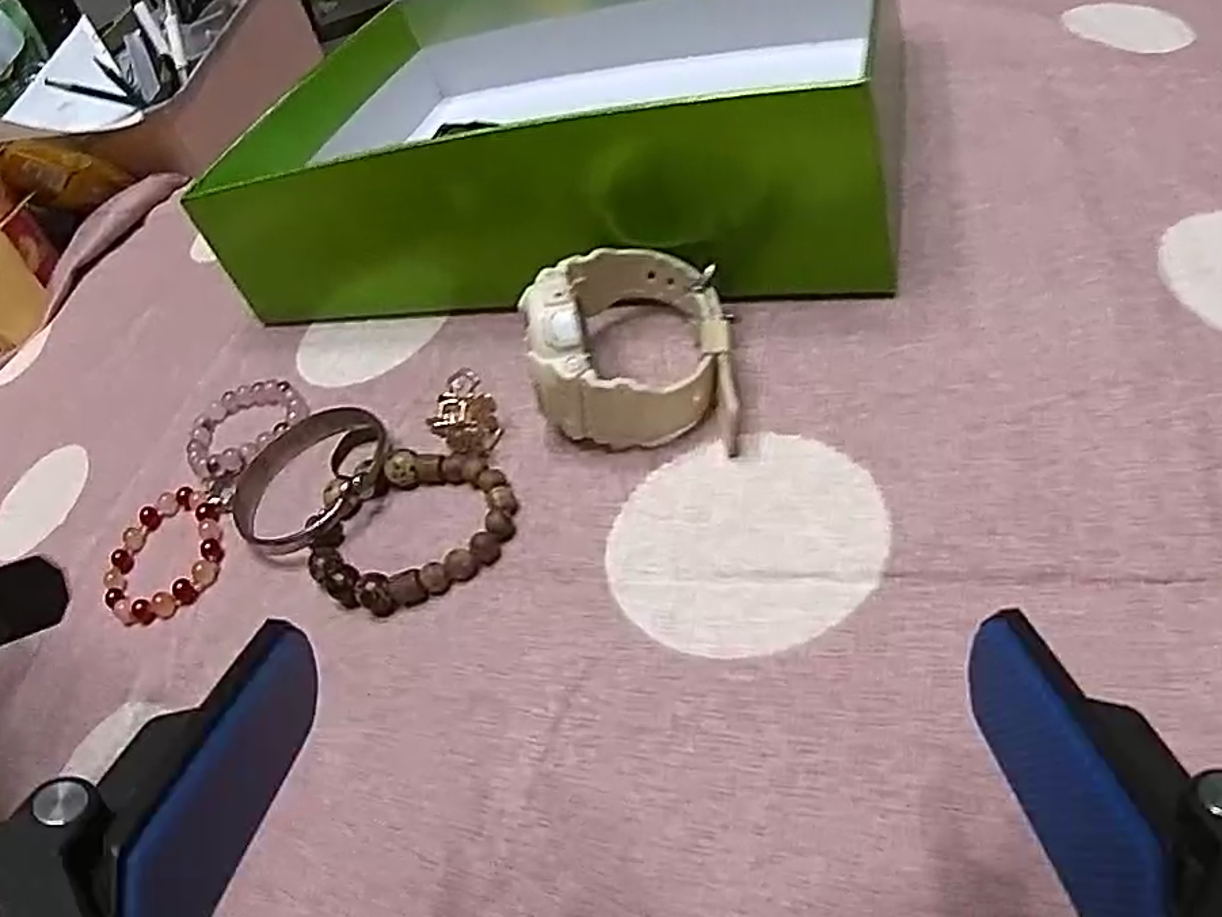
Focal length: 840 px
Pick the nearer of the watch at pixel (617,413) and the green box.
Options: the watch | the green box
the watch
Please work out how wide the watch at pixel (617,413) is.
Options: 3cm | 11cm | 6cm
6cm
